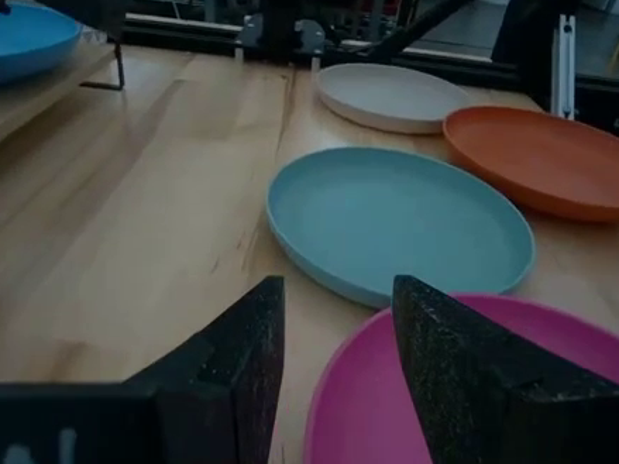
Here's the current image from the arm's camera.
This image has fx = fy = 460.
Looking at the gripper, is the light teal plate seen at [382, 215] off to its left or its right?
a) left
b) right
b) right

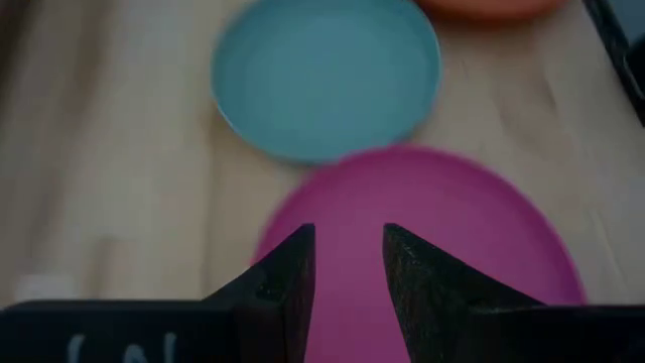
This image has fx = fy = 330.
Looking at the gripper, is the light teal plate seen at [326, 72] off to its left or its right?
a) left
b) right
a) left

